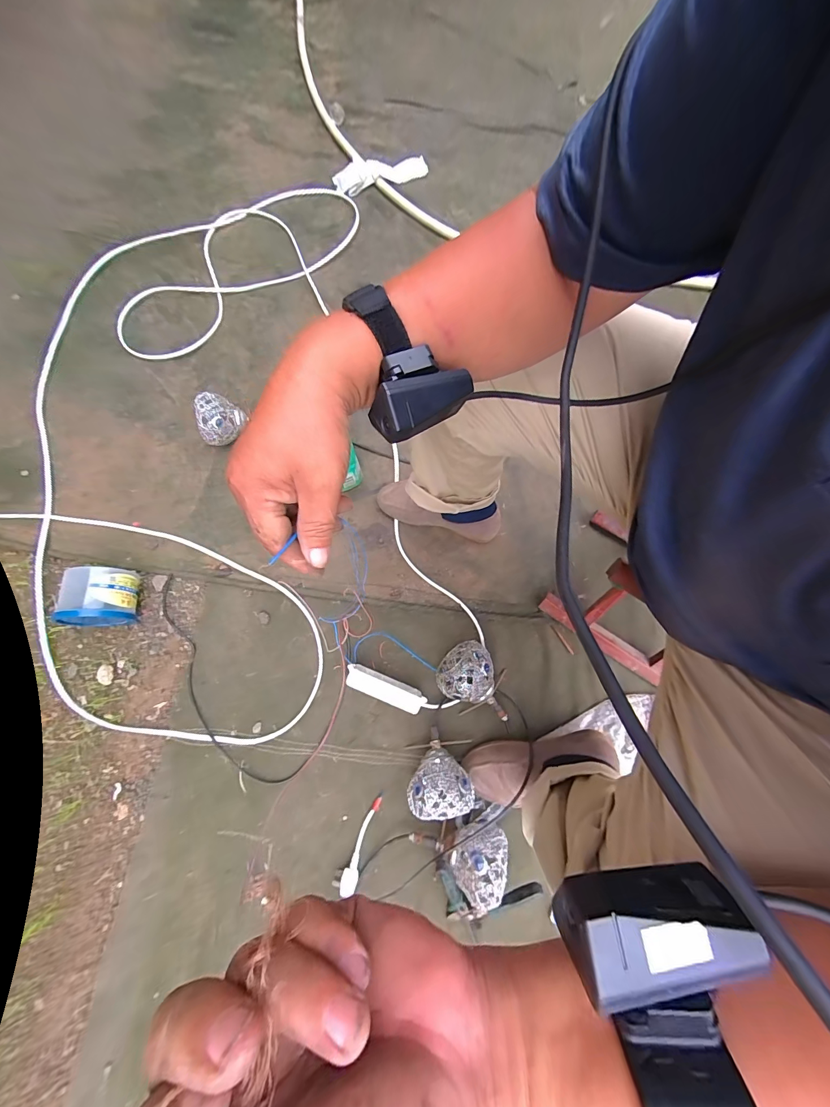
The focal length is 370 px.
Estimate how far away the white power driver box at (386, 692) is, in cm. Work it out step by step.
Endpoints: (347, 670), (426, 704)
Physical size ≈ 15.9 cm
Apparent size = √((426 − 347)² + (704 − 670)²) = 86 px
Depth = focal length × physical size / apparent size = 370 × 15.9 / 86 = 68.4 cm
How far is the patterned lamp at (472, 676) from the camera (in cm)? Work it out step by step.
Endpoints: (481, 643), (504, 722)
Physical size ≈ 14.7 cm
Apparent size = √((504 − 481)² + (722 − 643)²) = 82 px
Depth = focal length × physical size / apparent size = 370 × 14.7 / 82 = 66.3 cm
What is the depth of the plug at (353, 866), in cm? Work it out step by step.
Endpoints: (376, 797), (345, 899)
Physical size ≈ 18.0 cm
Apparent size = √((376 − 345)² + (899 − 797)²) = 107 px
Depth = focal length × physical size / apparent size = 370 × 18.0 / 107 = 62.2 cm
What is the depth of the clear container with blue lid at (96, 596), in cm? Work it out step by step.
Endpoints: (57, 596), (140, 596)
Physical size ≈ 15.8 cm
Apparent size = 140 − 57 = 83 px
Depth = focal length × physical size / apparent size = 370 × 15.8 / 83 = 70.4 cm
